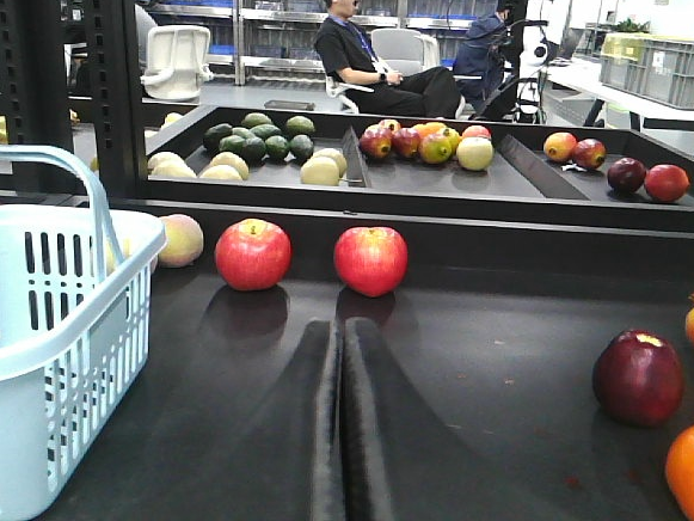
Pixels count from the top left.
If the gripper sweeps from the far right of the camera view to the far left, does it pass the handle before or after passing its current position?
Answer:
after
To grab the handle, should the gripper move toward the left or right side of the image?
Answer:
left
